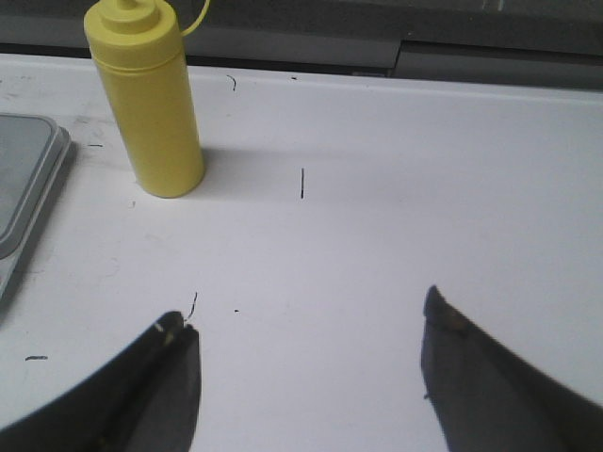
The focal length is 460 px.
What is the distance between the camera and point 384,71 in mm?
550

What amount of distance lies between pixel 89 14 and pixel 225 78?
0.229 metres

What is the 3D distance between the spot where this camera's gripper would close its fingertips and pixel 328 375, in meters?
0.245

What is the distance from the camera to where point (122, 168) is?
0.448 meters

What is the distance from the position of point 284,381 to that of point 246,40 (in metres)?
0.369

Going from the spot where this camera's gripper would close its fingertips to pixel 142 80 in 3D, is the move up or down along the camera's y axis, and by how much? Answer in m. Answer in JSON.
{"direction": "up", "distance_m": 0.124}

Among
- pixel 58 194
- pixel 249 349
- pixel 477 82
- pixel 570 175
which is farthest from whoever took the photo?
pixel 477 82

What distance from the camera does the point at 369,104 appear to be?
1.709ft

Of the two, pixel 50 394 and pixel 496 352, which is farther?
pixel 50 394

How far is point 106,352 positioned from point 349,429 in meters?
0.185

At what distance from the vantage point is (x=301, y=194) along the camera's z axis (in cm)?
44.5

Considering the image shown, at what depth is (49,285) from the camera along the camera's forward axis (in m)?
0.374

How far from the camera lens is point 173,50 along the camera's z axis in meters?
0.318

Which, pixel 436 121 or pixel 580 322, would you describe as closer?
pixel 580 322

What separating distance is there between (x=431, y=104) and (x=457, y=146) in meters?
0.065

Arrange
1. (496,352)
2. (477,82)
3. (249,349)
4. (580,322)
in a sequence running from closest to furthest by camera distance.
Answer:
(496,352) < (249,349) < (580,322) < (477,82)

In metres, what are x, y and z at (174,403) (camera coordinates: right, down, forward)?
(-0.026, 0.039, 0.097)

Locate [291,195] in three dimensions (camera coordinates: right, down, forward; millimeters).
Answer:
(-7, -19, 442)

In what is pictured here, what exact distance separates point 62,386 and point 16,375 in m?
0.035

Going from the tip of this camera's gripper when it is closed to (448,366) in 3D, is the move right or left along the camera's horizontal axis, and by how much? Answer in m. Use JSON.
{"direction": "right", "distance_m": 0.028}

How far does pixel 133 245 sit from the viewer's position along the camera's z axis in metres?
0.399

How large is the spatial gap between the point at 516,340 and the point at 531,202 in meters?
0.148

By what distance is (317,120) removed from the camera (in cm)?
50.3

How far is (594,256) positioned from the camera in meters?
0.419

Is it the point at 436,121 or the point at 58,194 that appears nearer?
the point at 58,194

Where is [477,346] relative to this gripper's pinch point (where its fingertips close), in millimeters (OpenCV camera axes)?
(31, -7, -28)

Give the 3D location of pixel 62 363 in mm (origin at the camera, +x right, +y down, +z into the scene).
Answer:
(-171, 108, 340)
